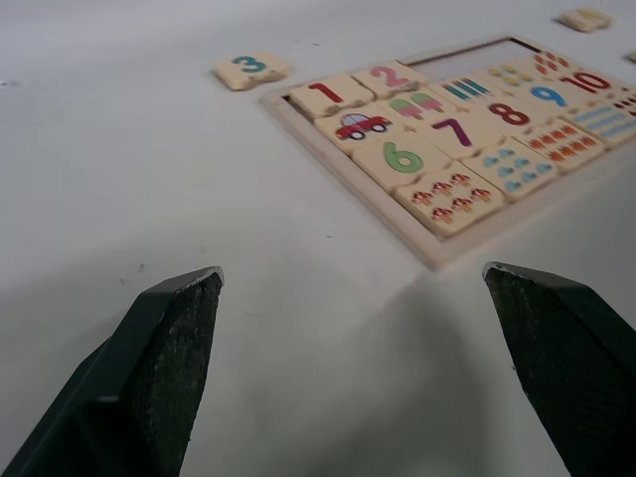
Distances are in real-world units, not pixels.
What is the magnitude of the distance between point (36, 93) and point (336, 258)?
6.72 inches

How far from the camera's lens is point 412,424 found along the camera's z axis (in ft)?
0.321

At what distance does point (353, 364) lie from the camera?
10.7 centimetres

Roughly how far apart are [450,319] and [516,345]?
3.1cm

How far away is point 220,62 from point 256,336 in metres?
0.170

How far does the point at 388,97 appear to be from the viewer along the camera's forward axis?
7.88 inches

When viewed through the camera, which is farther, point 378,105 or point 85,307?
point 378,105

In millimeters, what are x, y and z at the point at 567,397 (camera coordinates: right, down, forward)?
(45, 29, 70)

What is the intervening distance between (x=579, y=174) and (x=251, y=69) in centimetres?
17.0

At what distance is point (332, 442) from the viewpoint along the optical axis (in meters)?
0.094

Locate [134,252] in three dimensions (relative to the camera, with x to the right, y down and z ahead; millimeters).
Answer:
(-60, 5, 127)

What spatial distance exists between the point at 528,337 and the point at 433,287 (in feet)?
0.146

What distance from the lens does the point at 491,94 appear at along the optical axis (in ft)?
0.684

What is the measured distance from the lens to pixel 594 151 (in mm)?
181

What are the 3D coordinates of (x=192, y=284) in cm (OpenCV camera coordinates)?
(-2.7, 1.0, 8.2)

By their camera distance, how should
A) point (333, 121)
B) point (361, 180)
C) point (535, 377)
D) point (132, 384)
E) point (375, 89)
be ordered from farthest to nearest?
point (375, 89), point (333, 121), point (361, 180), point (535, 377), point (132, 384)

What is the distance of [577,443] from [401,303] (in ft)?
0.197

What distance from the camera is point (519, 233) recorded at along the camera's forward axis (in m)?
0.146

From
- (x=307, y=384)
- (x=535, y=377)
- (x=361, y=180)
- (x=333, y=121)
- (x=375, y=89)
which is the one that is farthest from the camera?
(x=375, y=89)

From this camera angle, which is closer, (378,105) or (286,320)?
(286,320)

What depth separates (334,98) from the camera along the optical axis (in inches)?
7.54

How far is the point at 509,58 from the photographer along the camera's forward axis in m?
0.252

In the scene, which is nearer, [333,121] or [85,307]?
[85,307]
